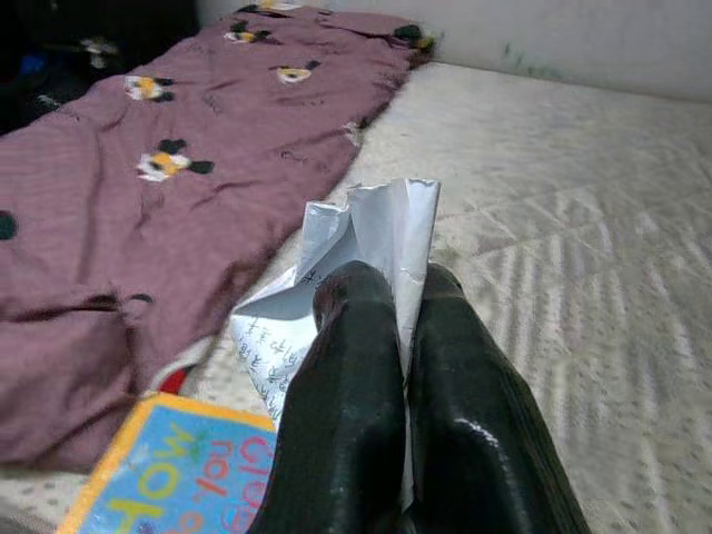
1. The book at (177, 472) or point (158, 327), farther from camera?
point (158, 327)
2. The paper at (367, 239) or point (118, 134), farther from camera?
point (118, 134)
3. Point (132, 274) or point (583, 486), farther from camera?
point (132, 274)
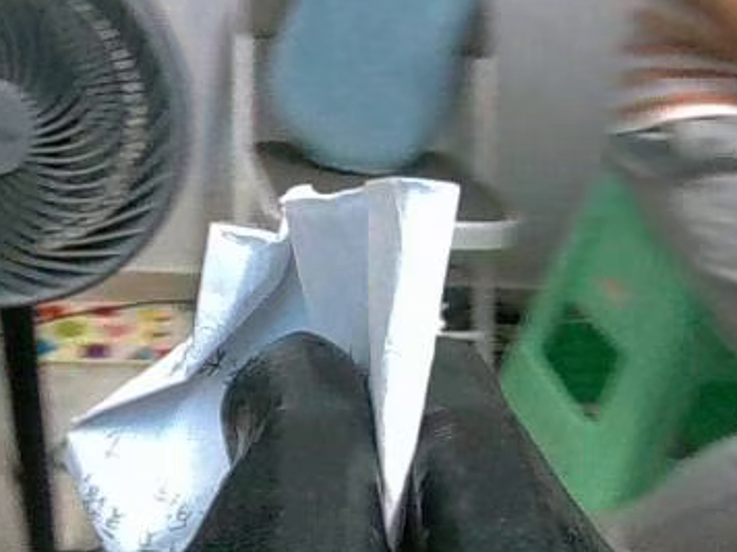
4. Point (187, 350) or point (241, 48), farther from camera?
point (241, 48)
5. Point (32, 404) or point (63, 174), farther from camera?
point (32, 404)
6. Point (357, 484) or point (624, 338), farther from camera?
point (624, 338)
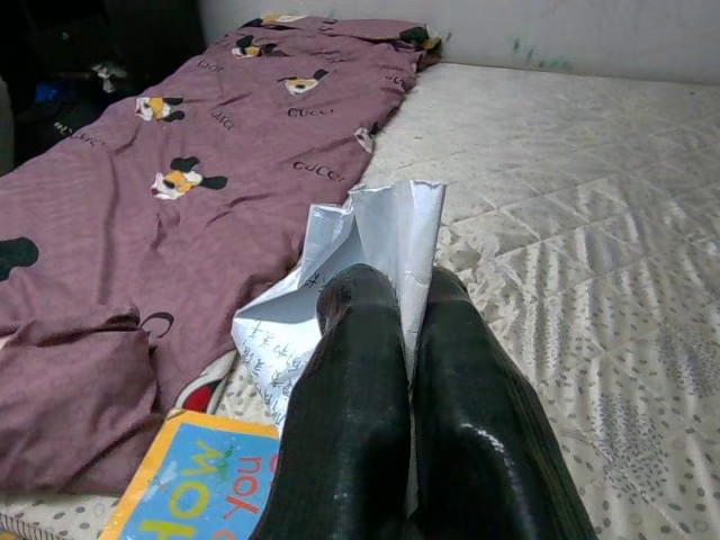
7. Point (692, 413) or point (410, 260), farther from camera?
point (692, 413)
8. Point (575, 308) or the crumpled white paper wrapper at (378, 231), farther from camera?
point (575, 308)
9. Point (518, 276) or point (412, 466), farther from camera?
point (518, 276)
